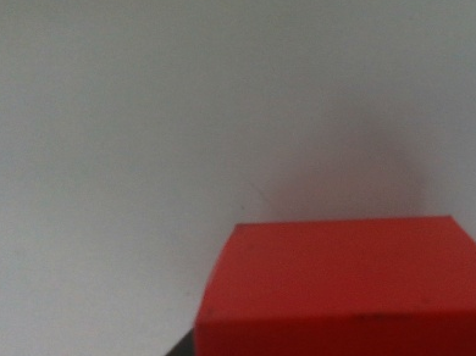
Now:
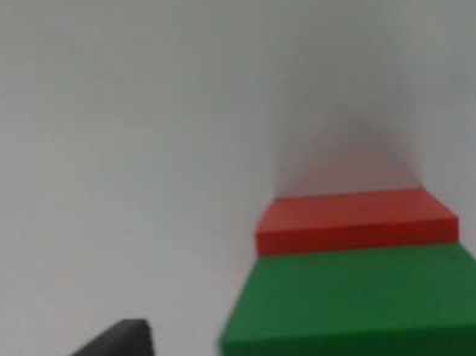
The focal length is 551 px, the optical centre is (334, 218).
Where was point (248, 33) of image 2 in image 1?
out of view
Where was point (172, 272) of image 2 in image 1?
[75, 307]
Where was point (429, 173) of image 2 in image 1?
[453, 200]
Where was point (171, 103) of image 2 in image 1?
[83, 61]
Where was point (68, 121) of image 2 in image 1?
out of view
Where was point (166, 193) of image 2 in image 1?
[70, 195]
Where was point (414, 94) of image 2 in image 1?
[449, 87]
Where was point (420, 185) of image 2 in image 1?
[439, 215]
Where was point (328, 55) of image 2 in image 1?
[332, 15]
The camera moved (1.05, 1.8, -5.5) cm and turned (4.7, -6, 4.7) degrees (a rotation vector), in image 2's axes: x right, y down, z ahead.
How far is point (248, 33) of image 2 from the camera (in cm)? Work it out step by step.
Same point in image 1: out of view, so can't triangulate
Depth ≈ 17.3 cm
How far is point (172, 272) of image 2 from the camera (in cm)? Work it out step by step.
Same point in image 1: (75, 307)
Lens distortion: small
Without the rotation = (75, 307) rotated by (-4.7, 6, -4.7) degrees = (148, 368)
Parallax in y = 368 − 272 = 96 px
Pixels from centre = 368 − 218 = 150 px
Depth = (focal length × move down − pixels from centre × move ahead) ÷ parallax = (551 × 1.8 − 150 × (-5.5)) ÷ 96 = (991.8 − (-825)) ÷ 96 = 1816.8 ÷ 96 = 18.9 cm
